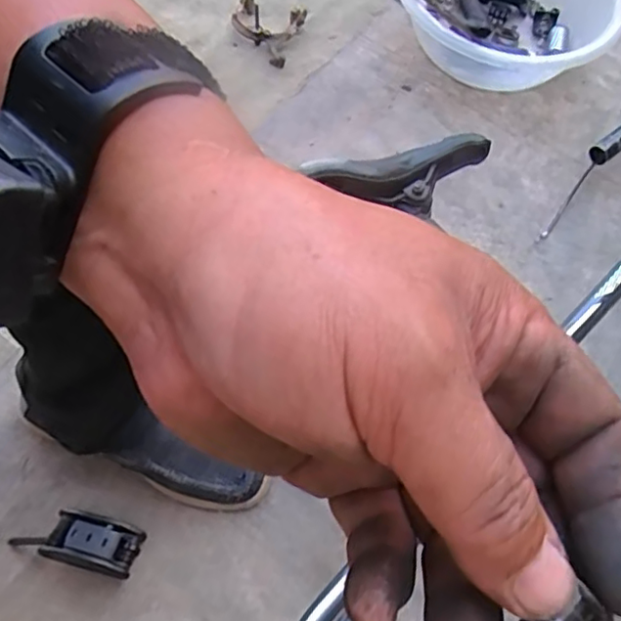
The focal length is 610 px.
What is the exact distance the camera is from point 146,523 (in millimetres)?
634

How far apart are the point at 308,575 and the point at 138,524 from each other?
18.0 centimetres

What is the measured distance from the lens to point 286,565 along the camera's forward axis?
0.624 meters

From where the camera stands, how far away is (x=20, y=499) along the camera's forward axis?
64.0cm

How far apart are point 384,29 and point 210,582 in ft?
2.667

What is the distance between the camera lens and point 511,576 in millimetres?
127

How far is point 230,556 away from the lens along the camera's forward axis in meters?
0.628

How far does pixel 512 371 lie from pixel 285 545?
0.541m

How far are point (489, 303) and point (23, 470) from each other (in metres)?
0.635

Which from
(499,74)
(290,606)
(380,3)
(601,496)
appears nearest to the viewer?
(601,496)

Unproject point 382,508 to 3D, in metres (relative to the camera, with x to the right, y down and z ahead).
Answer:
(0.020, 0.055, 0.170)

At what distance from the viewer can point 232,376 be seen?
0.415 feet

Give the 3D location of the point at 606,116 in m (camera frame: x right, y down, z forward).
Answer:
(0.438, -0.286, 0.875)

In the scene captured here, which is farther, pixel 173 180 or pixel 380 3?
pixel 380 3

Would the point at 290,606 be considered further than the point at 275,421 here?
Yes

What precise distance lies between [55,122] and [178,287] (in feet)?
0.184

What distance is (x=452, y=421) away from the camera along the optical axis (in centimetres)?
11.9

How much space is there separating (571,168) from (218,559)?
0.688 metres

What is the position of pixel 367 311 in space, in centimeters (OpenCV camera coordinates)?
(1.1, 0.0, 12.0)

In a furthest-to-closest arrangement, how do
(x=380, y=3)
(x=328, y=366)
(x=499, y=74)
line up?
(x=380, y=3), (x=499, y=74), (x=328, y=366)

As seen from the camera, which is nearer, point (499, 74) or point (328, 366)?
point (328, 366)

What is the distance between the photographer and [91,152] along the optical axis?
15.0 centimetres

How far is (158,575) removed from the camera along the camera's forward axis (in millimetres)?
614
